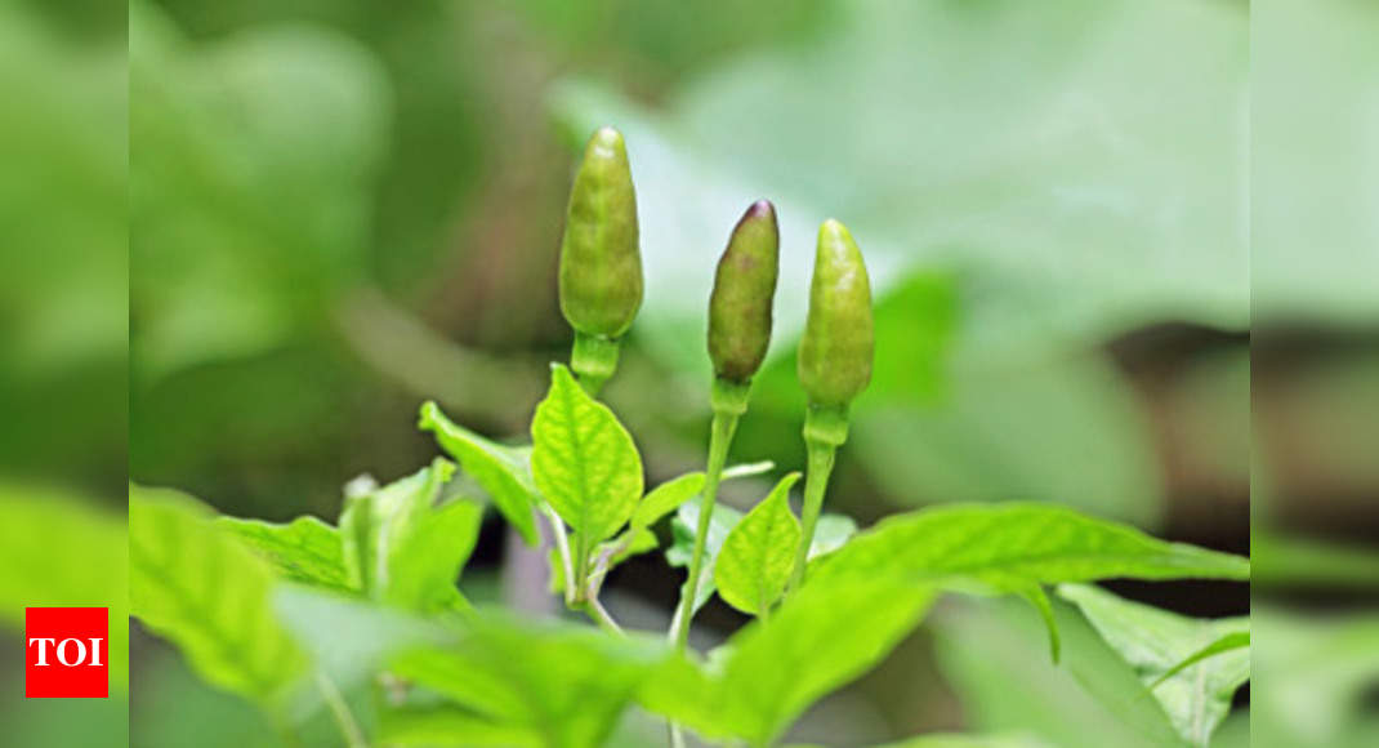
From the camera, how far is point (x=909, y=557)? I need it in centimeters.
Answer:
24.4 cm.
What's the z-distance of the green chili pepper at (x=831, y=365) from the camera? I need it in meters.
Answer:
0.265 m.
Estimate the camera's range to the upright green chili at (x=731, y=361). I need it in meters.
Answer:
0.271 m.
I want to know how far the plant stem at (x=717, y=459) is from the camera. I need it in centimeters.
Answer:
26.3 cm.
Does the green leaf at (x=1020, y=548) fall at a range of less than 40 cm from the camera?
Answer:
Yes.
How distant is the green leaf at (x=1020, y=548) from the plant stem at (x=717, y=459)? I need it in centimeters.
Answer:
4.1 cm.
